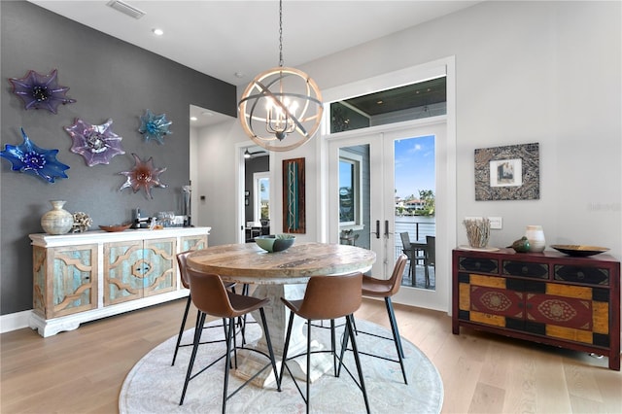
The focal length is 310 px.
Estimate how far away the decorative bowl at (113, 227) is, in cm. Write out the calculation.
Edge pixels: (99, 227), (131, 225)
Real size: about 37.6 cm
Apparent size = sqrt((131 - 99)^2 + (227 - 225)^2) = 32 px
Depth = focal length * real size / apparent size = 310 * 37.6 / 32 = 364.2 cm
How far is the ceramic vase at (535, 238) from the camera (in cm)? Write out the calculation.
Edge pixels: (535, 225), (535, 252)
Real size: about 23.7 cm
Apparent size = 252 - 225 = 27 px
Depth = focal length * real size / apparent size = 310 * 23.7 / 27 = 272.1 cm
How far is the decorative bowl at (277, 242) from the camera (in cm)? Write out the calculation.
Edge pixels: (255, 241), (295, 239)
Real size: about 30.2 cm
Apparent size = sqrt((295 - 255)^2 + (241 - 239)^2) = 40 px
Depth = focal length * real size / apparent size = 310 * 30.2 / 40 = 234.1 cm
